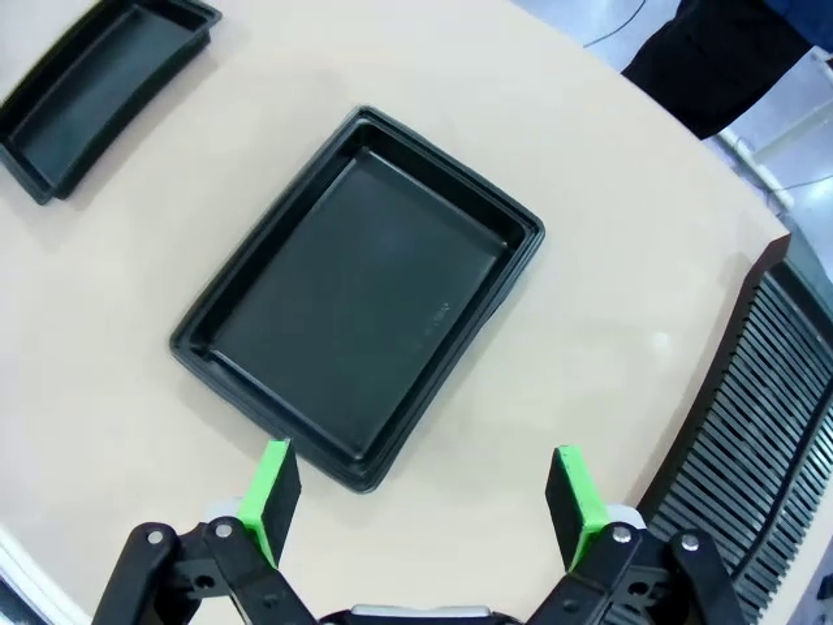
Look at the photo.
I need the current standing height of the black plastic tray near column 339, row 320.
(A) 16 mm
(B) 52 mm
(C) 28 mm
C
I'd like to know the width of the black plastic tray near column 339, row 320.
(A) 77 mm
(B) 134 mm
B
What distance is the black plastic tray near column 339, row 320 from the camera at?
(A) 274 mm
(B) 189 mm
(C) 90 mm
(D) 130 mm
A
